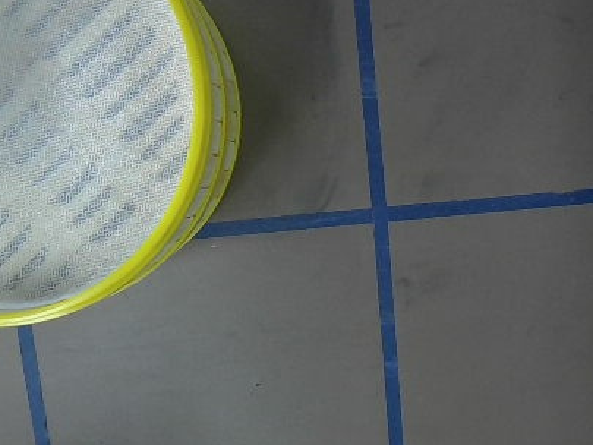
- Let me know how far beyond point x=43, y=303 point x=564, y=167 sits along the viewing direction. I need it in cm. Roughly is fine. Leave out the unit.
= 6
